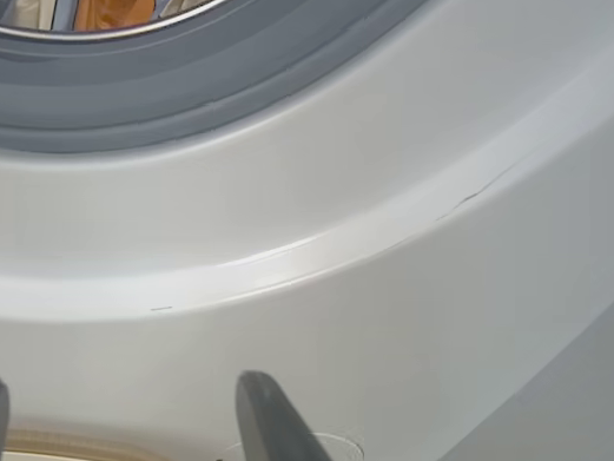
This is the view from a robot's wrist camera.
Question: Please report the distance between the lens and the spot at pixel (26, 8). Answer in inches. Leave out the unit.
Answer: 11.5

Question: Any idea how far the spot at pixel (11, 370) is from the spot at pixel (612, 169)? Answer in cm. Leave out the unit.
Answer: 27.6

